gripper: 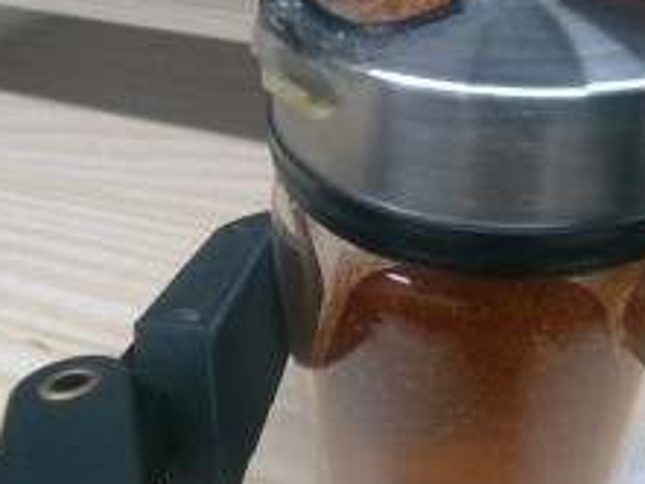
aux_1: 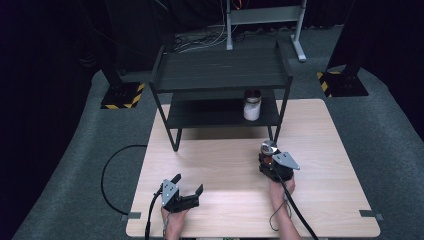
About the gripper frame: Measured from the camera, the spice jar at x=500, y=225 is 5.8 cm away.
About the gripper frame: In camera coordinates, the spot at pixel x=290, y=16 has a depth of 6.6 cm.
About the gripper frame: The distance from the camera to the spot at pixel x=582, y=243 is 5.9 cm.
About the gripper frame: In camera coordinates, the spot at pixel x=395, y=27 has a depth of 6.3 cm.
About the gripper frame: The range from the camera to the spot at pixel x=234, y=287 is 7.8 cm.
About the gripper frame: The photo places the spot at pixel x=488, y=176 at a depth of 5.6 cm.
